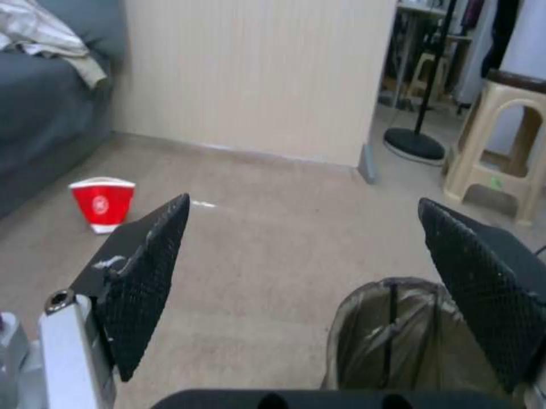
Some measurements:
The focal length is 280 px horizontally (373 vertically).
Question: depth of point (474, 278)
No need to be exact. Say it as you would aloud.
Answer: nine centimetres

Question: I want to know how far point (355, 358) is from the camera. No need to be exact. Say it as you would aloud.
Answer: thirty-seven centimetres

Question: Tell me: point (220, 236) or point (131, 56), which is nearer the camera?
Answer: point (220, 236)

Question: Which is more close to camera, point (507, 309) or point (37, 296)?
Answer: point (507, 309)

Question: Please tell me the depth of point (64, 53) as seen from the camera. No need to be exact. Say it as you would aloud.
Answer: eighty-five centimetres

